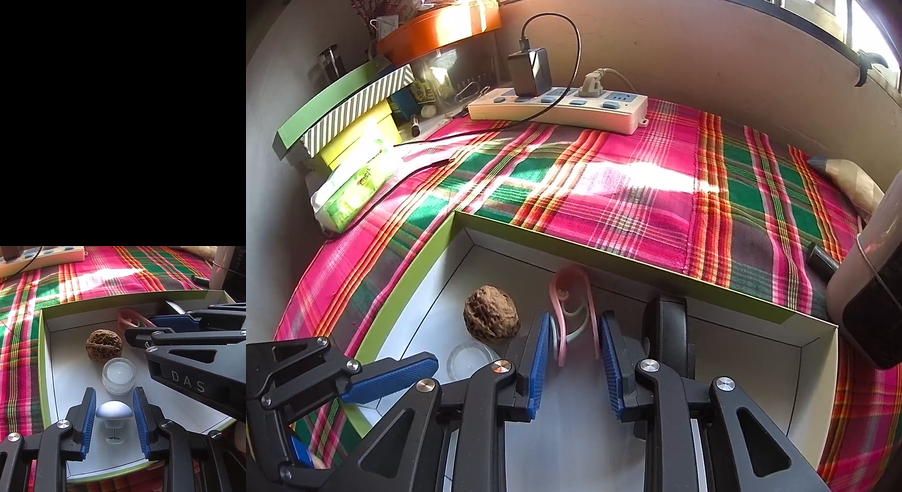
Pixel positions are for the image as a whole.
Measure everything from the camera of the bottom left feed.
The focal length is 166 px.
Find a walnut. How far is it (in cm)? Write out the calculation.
Location: (104, 347)
Edge pixels: (87, 352), (120, 337)
Size in the image = √((120 − 87)² + (352 − 337)²) = 36 px
True size ≈ 3.0 cm
Depth = focal length × true size ÷ size in the image = 166 × 3.0 ÷ 36 = 13.8 cm
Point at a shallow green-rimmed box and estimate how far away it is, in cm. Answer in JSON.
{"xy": [41, 371], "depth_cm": 10.9}
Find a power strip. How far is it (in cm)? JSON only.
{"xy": [27, 259], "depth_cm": 25.2}
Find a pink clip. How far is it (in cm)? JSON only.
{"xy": [130, 319], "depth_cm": 16.5}
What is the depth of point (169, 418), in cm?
12.4
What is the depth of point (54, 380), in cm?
13.9
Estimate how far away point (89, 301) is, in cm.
15.5
